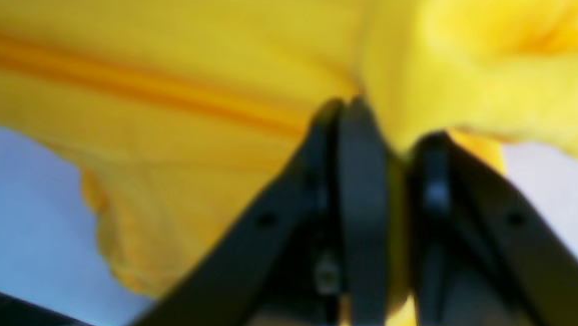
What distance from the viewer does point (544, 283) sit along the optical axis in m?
0.07

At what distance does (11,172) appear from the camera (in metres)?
0.31

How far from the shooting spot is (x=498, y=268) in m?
0.07

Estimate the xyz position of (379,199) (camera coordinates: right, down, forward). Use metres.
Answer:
(0.015, 0.006, 0.090)

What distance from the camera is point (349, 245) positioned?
92 millimetres

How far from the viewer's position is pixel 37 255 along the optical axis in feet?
0.99

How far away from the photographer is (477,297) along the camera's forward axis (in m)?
0.08

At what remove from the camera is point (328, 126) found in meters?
0.10

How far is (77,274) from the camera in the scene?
0.29 m

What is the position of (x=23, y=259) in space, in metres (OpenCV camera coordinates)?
(-0.131, 0.049, 0.309)

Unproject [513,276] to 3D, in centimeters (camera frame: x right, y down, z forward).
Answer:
(3.0, 1.5, 6.9)

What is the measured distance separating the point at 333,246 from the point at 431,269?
1.8cm

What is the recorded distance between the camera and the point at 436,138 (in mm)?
98
